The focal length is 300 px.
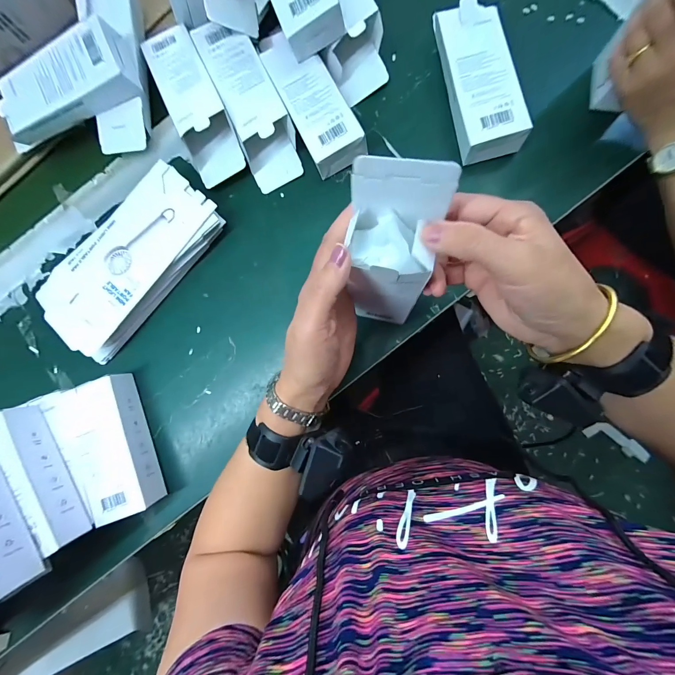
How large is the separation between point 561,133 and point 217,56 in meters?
0.437

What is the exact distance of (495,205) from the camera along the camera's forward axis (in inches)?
8.09

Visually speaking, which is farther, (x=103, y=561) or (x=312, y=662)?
(x=103, y=561)

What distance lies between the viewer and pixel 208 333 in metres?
0.396

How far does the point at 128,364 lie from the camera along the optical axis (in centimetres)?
40.5

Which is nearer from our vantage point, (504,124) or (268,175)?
(504,124)

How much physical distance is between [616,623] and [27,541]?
0.471 metres

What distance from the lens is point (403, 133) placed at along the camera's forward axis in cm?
38.5

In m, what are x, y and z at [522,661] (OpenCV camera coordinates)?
(0.083, 0.145, 0.136)

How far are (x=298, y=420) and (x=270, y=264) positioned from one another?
0.223 metres

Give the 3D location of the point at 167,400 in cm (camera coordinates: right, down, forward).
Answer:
(-22.0, 8.2, 39.1)

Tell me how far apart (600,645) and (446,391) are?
0.352 metres

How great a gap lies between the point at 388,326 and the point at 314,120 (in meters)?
0.260

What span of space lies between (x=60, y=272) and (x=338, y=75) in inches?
16.82

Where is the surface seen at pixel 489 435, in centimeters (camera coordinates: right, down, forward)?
(21.9, 14.1, 43.4)

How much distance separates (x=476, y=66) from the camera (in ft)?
1.121

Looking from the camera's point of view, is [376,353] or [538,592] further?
[376,353]

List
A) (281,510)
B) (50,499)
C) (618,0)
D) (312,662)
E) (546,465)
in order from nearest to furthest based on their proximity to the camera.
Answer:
(312,662)
(281,510)
(50,499)
(618,0)
(546,465)

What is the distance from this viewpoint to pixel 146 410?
395 millimetres

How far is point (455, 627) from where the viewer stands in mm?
151

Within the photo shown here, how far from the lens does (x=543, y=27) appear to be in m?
0.378

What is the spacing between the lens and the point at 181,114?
1.215 ft

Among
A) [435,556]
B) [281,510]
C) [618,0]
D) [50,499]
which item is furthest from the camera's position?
[618,0]
